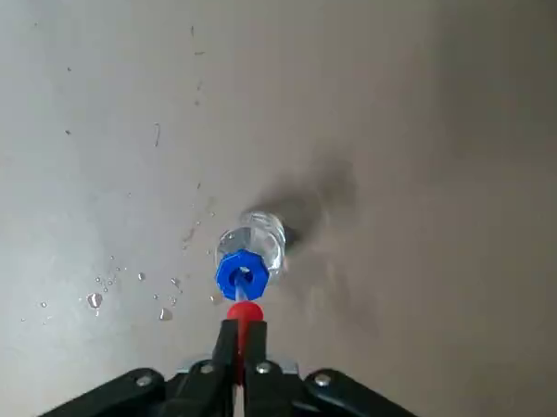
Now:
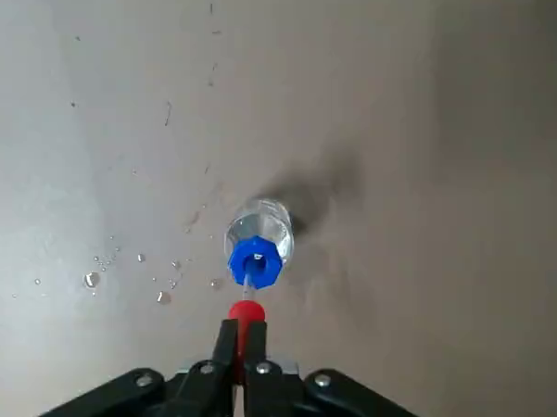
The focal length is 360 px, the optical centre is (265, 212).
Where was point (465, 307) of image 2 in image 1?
[471, 309]
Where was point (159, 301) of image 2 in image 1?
[161, 319]
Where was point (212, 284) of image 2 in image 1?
[211, 298]
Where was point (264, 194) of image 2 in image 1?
[256, 206]
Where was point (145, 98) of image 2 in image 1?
[134, 121]
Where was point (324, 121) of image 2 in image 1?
[310, 131]
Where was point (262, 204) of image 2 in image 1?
[252, 217]
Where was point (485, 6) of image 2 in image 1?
[462, 4]
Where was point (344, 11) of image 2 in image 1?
[321, 21]
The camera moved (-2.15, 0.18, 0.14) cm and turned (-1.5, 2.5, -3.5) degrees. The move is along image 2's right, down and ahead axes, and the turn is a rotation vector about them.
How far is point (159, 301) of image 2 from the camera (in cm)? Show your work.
In image 1: (161, 319)
Lens distortion: small
With the camera's turn undone = (161, 319) rotated by (1.5, -2.5, 3.5) degrees = (138, 303)
Parallax in x = 138 - 159 = -21 px
Pixels from centre = 138 - 265 = -127 px
Depth = (focal length * move right - pixels from centre * move ahead) / parallax = (360 * (-2.15) - (-127) * 0.14) / (-21) = (-774 - (-17.78)) / (-21) = -756.22 / (-21) = 36.0 cm
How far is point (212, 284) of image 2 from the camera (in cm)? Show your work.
In image 1: (211, 298)
Lens distortion: small
With the camera's turn undone = (211, 298) rotated by (1.5, -2.5, 3.5) degrees = (190, 285)
Parallax in x = 190 - 212 = -22 px
Pixels from centre = 190 - 265 = -75 px
Depth = (focal length * move right - pixels from centre * move ahead) / parallax = (360 * (-2.15) - (-75) * 0.14) / (-22) = (-774 - (-10.5)) / (-22) = -763.5 / (-22) = 34.7 cm
